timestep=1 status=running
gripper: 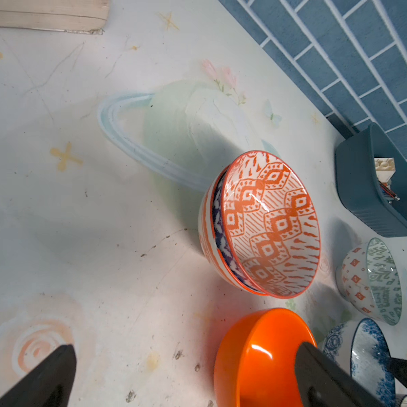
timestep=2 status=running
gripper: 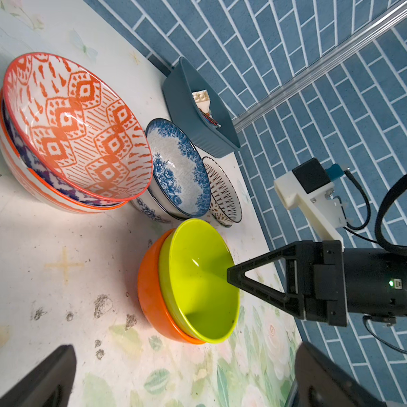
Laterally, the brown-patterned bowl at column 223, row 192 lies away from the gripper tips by 7.0 cm right.
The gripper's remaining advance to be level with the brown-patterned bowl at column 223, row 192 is 32.2 cm.
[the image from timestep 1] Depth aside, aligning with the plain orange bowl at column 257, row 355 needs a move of 7.6 cm right and 13.8 cm down.
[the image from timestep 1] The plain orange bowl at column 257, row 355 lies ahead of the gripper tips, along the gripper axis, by 8.8 cm.
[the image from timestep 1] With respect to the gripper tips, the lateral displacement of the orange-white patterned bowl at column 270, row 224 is 9.2 cm right.
